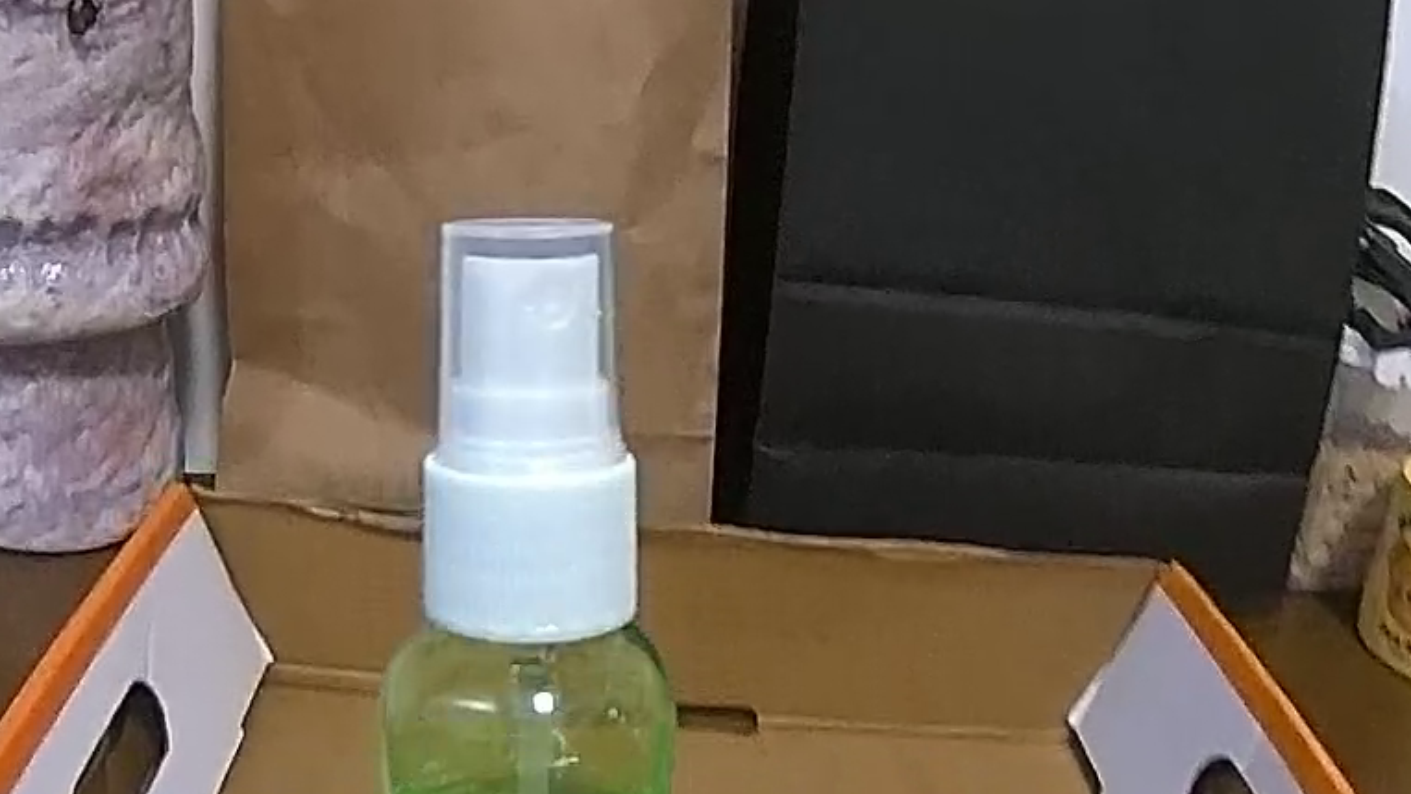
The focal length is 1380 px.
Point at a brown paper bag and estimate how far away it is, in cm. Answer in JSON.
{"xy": [428, 60], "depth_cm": 51.9}
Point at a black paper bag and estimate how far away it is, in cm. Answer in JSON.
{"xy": [1055, 93], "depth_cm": 47.4}
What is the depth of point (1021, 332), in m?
0.51
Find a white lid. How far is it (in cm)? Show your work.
Position in the image: (531, 485)
Edge pixels: (529, 219), (529, 641)
Size in the image = 641 - 219 = 422 px
Actual size ≈ 4.0 cm
Depth = focal length · actual size / size in the image = 1380 · 4.0 / 422 = 13.1 cm
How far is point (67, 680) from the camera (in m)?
0.33
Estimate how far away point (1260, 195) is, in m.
0.48
